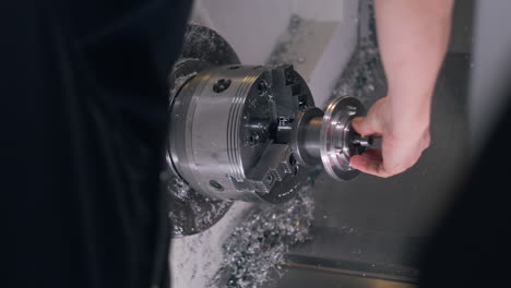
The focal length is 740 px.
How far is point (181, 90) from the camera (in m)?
1.047
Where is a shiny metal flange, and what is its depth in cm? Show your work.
Location: (341, 138)
Opposite edges: (337, 179), (344, 97)
Apparent size = sqrt((344 - 337)^2 + (179 - 97)^2) = 82 px
Actual size: about 11.0 cm
Distance = focal length * actual size / apparent size = 740 * 11.0 / 82 = 99.3 cm
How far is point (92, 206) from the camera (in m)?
0.691
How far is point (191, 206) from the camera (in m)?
1.091
